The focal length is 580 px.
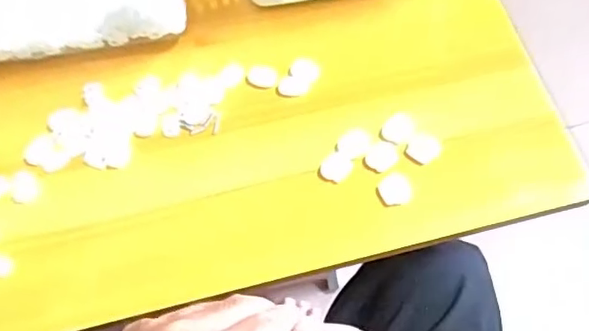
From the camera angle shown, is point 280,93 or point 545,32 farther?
point 545,32

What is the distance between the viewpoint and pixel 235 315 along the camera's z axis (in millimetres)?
322

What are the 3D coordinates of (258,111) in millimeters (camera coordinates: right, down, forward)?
(-28, -42, 457)

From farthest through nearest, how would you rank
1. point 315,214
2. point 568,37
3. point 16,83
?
point 568,37, point 16,83, point 315,214

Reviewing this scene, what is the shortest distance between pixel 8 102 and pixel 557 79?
1.17m

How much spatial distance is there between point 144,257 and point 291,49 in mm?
203

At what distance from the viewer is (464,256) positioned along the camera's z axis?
451 millimetres

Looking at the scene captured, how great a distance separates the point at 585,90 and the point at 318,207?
1.04m

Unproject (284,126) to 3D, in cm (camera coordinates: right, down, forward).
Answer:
(-0.7, -2.9, 44.9)

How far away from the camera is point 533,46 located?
1323mm

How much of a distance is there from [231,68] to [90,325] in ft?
0.72

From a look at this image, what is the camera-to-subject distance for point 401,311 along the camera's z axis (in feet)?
1.44

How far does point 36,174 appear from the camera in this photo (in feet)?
1.45

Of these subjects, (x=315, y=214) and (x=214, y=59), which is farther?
(x=214, y=59)

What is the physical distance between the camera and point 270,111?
0.46 meters

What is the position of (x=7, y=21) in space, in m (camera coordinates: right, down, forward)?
(-0.221, -0.111, 0.470)

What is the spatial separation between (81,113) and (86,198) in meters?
0.07

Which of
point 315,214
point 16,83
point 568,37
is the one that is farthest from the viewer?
point 568,37

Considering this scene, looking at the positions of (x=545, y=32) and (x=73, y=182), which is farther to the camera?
(x=545, y=32)

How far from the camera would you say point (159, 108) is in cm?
46.3

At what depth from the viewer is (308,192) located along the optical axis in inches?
16.91

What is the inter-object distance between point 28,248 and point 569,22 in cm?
122.9

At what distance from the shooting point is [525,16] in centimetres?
134.7
